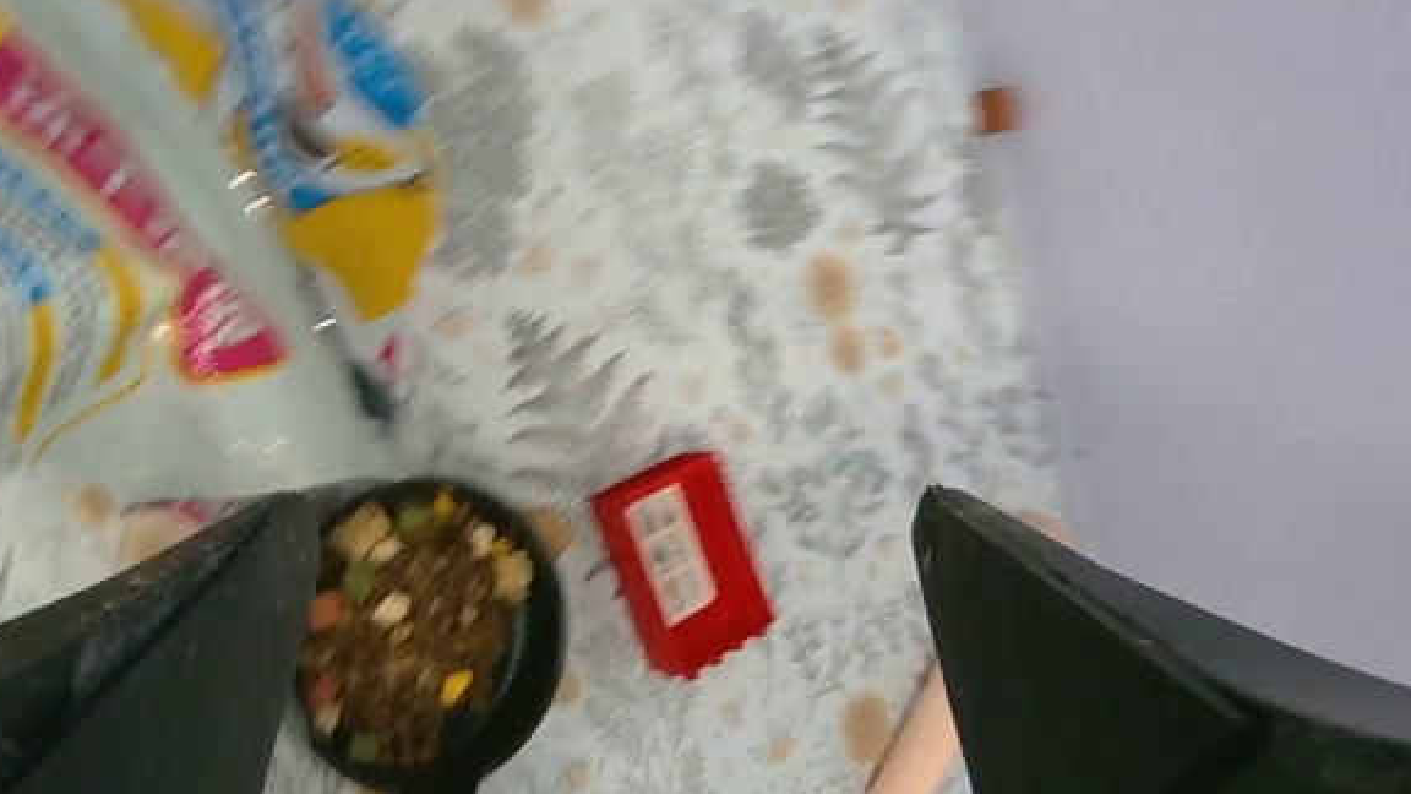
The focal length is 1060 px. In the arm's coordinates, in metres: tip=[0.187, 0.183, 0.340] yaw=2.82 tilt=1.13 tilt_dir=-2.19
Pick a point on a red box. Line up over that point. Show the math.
Red box: at (665, 513)
Spot straight below the gripper: (179, 542)
Gap right in the image: about 0.233 m
Gap up in the image: about 0.016 m
Image right, in the arm's axes = (cos(yaw), sin(yaw)) = (cos(2.82), sin(2.82)) = (-0.949, 0.316)
Image up, in the arm's axes = (-sin(yaw), cos(yaw)) = (-0.316, -0.949)
Move = gap right * image right + gap up * image up = 0.233 * (-0.949, 0.316) + 0.016 * (-0.316, -0.949) = (-0.226, 0.058) m
New position = tip + move = (0.187, 0.183) + (-0.226, 0.058) = (-0.039, 0.241) m
Length of the move = sqrt((-0.226)^2 + 0.058^2) = 0.233 m
Lined up before the move (within 0.02 m)? 0.233 >= 0.02, so no
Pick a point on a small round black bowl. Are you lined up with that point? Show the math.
Small round black bowl: at (483, 738)
Spot straight below the gripper: (179, 542)
Gap right in the image: about 0.123 m
Gap up in the image: about -0.084 m
Image right, in the arm's axes = (cos(yaw), sin(yaw)) = (cos(2.82), sin(2.82)) = (-0.949, 0.316)
Image up, in the arm's axes = (-sin(yaw), cos(yaw)) = (-0.316, -0.949)
Move = gap right * image right + gap up * image up = 0.123 * (-0.949, 0.316) + (-0.084) * (-0.316, -0.949) = (-0.090, 0.119) m
New position = tip + move = (0.187, 0.183) + (-0.090, 0.119) = (0.097, 0.302) m
Length of the move = sqrt((-0.090)^2 + 0.119^2) = 0.149 m
Lined up (within 0.02 m)? 0.149 >= 0.02, so no
